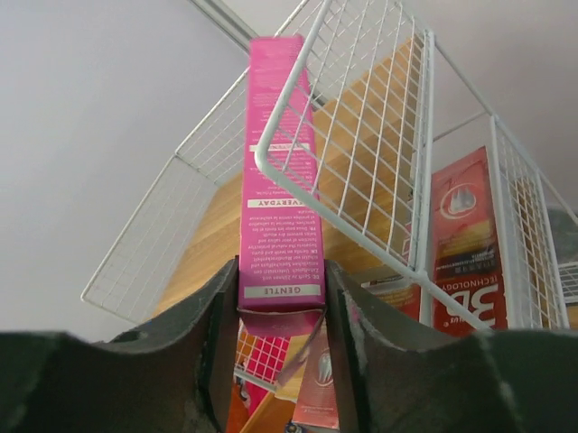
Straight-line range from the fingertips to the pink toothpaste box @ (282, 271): 2 cm.
